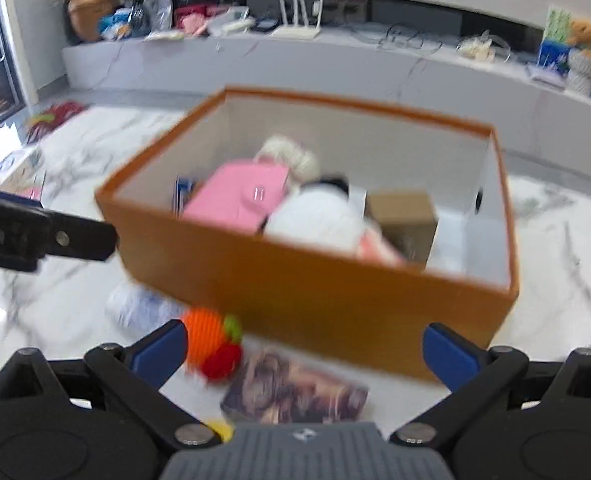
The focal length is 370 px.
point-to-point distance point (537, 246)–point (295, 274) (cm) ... 33.4
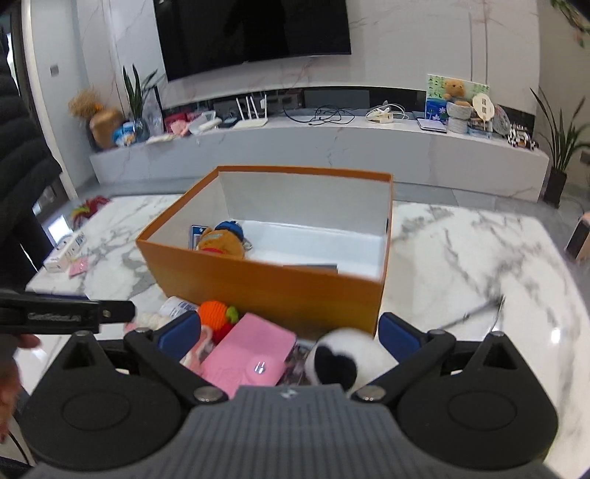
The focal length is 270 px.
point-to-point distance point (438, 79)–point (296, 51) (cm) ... 87.4
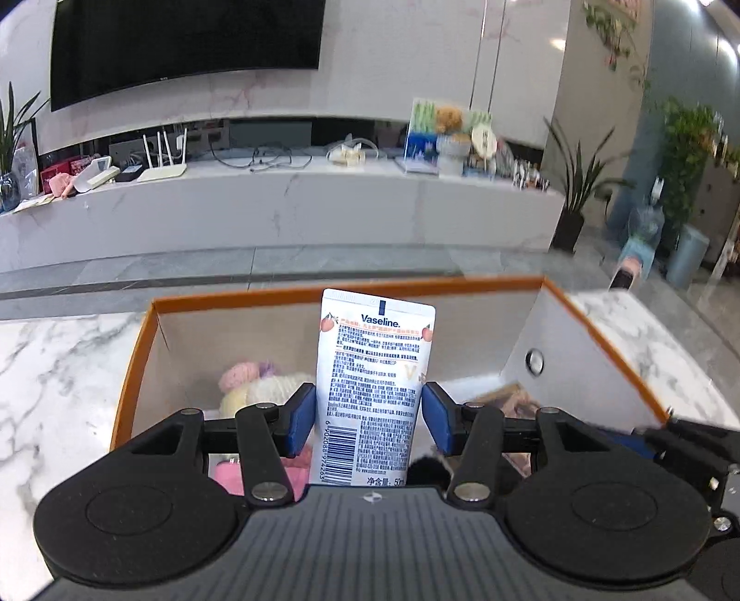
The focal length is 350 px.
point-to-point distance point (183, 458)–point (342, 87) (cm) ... 138.7
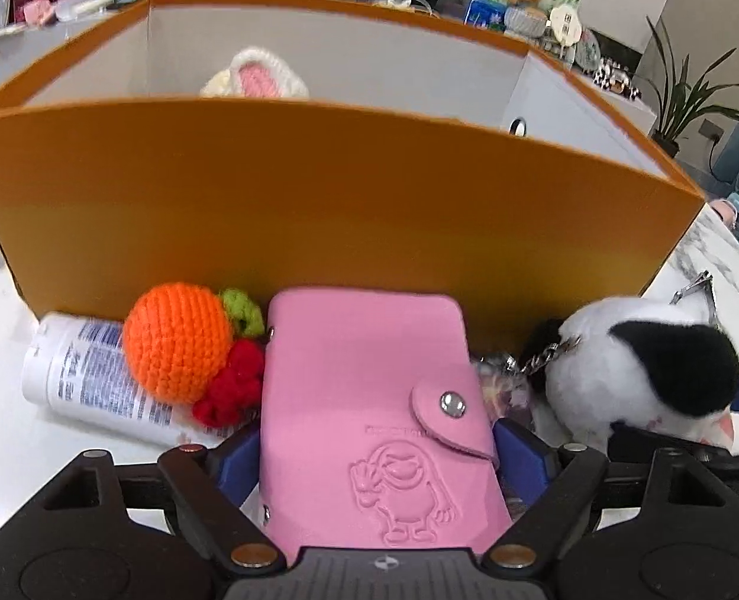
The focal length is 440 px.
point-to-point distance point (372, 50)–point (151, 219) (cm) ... 23.7
